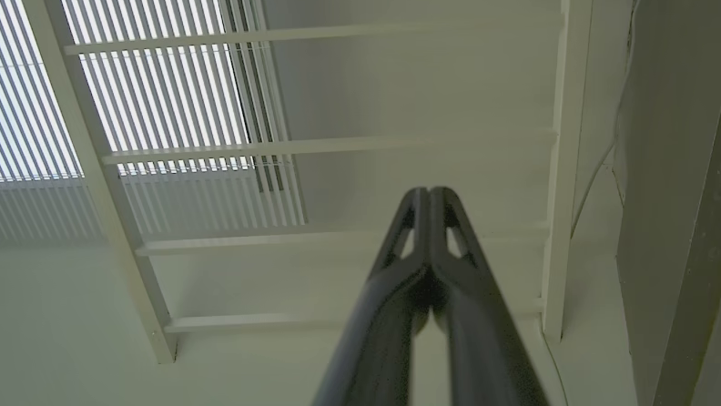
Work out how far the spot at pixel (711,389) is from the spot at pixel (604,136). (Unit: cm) ~52.2cm.
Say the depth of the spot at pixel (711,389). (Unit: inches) ~28.7in.
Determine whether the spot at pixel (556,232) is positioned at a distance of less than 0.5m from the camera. No.
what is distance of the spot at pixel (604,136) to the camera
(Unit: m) ~0.925m.
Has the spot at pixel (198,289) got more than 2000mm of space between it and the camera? No.
